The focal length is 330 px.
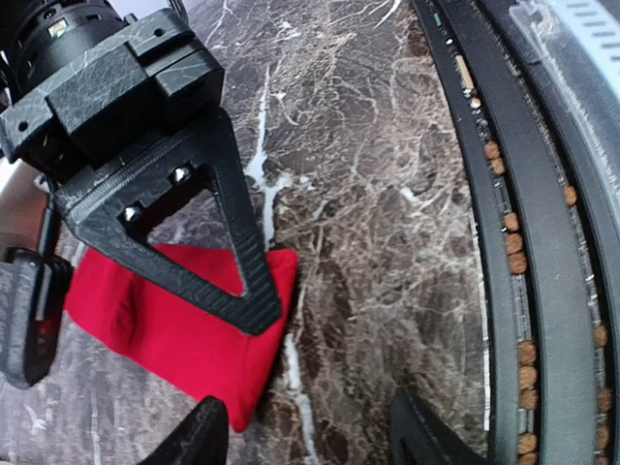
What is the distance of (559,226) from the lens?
0.331 feet

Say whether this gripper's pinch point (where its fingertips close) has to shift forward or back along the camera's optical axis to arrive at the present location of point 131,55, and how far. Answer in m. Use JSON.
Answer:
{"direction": "back", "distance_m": 0.017}

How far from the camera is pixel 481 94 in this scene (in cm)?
14.0

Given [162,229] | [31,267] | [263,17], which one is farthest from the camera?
[263,17]

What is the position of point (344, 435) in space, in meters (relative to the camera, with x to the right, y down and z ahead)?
(0.016, 0.077, 0.110)

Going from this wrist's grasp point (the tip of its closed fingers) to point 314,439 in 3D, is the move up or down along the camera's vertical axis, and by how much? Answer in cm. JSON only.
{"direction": "down", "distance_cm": 2.9}

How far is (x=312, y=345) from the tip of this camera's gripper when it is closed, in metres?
0.042

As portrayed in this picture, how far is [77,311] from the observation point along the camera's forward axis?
0.230 metres

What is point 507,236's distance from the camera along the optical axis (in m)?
0.115

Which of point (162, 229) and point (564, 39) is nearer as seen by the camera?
point (564, 39)

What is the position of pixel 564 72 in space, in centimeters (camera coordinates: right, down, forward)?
(12.9, -8.0, 11.5)

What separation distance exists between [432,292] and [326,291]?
44mm

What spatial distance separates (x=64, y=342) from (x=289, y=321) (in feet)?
0.766

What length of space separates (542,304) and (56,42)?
0.651ft

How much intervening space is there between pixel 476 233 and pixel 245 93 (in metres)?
0.193

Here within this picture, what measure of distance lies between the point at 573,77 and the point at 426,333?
142 mm

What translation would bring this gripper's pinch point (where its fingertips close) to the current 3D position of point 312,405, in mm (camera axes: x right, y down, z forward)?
(2, 17, 31)

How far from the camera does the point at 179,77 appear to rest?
0.261 ft

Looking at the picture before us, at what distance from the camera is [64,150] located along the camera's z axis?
0.269ft

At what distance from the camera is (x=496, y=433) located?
85 mm

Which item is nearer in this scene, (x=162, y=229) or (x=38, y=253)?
(x=38, y=253)

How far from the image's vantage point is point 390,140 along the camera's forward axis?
0.506ft

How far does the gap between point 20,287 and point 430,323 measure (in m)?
0.147

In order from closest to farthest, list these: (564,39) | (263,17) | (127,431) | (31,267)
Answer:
(31,267) < (564,39) < (127,431) < (263,17)

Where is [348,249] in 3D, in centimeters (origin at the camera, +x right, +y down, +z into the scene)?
(2.0, 0.7, 14.2)

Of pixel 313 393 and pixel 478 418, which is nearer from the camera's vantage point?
pixel 478 418

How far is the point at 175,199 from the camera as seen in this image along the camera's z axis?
0.114 metres
